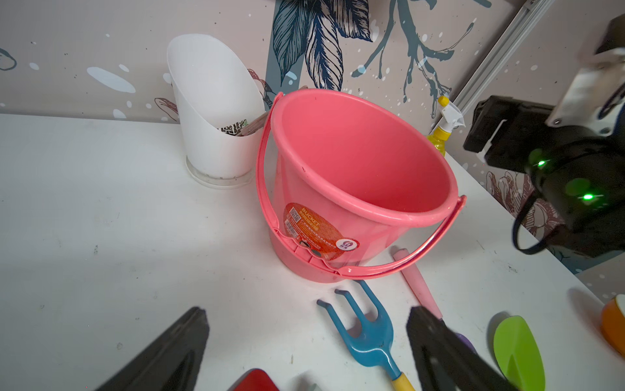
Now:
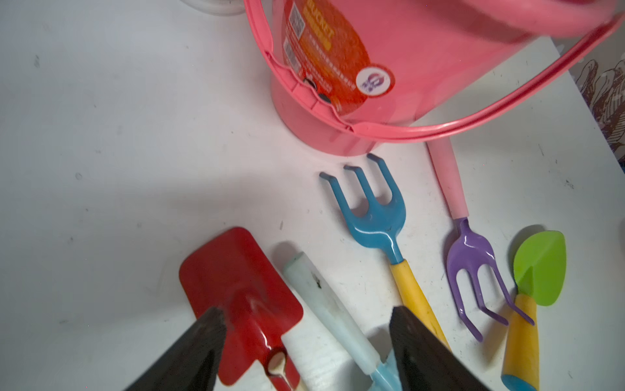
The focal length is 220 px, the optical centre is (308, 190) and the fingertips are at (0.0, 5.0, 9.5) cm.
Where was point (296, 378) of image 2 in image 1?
out of view
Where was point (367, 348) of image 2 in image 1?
out of view
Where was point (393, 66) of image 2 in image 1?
[356, 238]
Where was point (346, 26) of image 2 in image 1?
[326, 222]
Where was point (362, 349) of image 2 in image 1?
out of view
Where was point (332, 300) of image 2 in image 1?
out of view
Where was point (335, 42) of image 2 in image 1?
[320, 228]
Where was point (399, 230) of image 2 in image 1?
[391, 344]
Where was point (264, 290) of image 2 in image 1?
out of view
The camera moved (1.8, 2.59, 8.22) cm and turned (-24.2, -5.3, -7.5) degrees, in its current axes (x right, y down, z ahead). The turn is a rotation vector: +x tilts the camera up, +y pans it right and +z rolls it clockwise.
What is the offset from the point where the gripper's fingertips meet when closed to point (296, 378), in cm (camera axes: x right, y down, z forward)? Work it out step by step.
Match in image 1: out of view, so can't triangulate
Depth ≈ 15.8 cm
Right of the camera ≈ -0.9 cm
Down from the camera ≈ 12.6 cm
Offset = (right, down, depth) − fingertips = (-0.9, 12.6, 15.8) − (0.0, 5.0, 9.5) = (-0.9, 7.6, 6.3) cm
If I closed now, would that point be between the fingertips? no
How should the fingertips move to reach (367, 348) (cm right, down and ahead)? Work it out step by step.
Match in image 1: out of view, so can't triangulate
Depth ≈ 17.7 cm
Right of the camera ≈ 4.7 cm
Down from the camera ≈ 11.9 cm
Offset = (right, down, depth) − fingertips = (4.7, 11.9, 17.7) − (0.0, 5.0, 9.5) = (4.7, 6.9, 8.2) cm
If I closed now, would that point be between the fingertips? no
